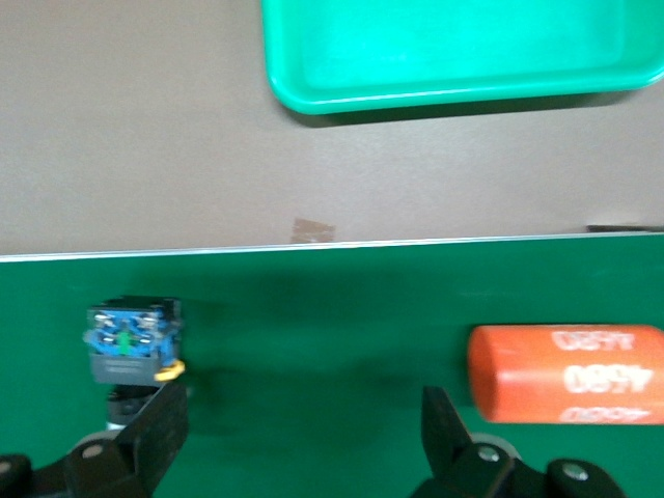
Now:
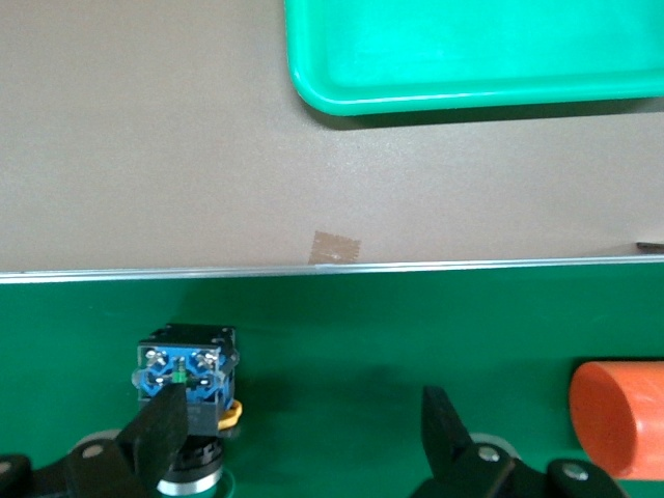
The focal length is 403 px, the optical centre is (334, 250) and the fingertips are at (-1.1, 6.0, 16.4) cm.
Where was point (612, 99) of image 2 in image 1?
[556, 95]
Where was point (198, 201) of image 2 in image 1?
[191, 193]
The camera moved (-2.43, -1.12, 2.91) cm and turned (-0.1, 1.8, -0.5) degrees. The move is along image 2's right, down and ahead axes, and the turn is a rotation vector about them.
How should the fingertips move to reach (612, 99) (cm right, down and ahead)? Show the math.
Match in image 1: (556, 95)
Lens distortion: small
Without the rotation = (556, 95) rotated by (0.1, -1.8, 0.5) degrees = (541, 99)
Parallax in x = 541 - 612 = -71 px
Pixels from centre = 541 - 334 = 207 px
Depth = (focal length · move right - pixels from centre · move ahead) / parallax = (403 · (-2.43) - 207 · 2.91) / (-71) = (-979.29 - 602.37) / (-71) = -1581.66 / (-71) = 22.3 cm
Right of the camera ≈ 15.6 cm
Down from the camera ≈ -8.5 cm
From the fingertips = (right, down, depth) - fingertips = (15.6, -8.5, 22.3) - (-1.1, 6.0, 16.4) = (16.7, -14.5, 5.9) cm
If I closed now, would that point be between the fingertips? no
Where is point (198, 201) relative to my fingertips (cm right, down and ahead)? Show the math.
Match in image 1: (191, 193)
Lens distortion: small
Without the rotation = (191, 193) rotated by (0.1, -1.8, 0.5) degrees = (177, 190)
Parallax in x = 177 - 198 = -21 px
Pixels from centre = 177 - 334 = -157 px
Depth = (focal length · move right - pixels from centre · move ahead) / parallax = (403 · (-2.43) - (-157) · 2.91) / (-21) = (-979.29 - (-456.87)) / (-21) = -522.42 / (-21) = 24.9 cm
Right of the camera = (x - centre x) · depth / focal length = (198 - 334) · 24.9 / 403 = -8.4 cm
Down from the camera = (y - centre y) · depth / focal length = (201 - 250) · 24.9 / 403 = -3.0 cm
From the fingertips = (right, down, depth) - fingertips = (-8.4, -3.0, 24.9) - (-1.1, 6.0, 16.4) = (-7.3, -9.0, 8.5) cm
If I closed now, would that point be between the fingertips? no
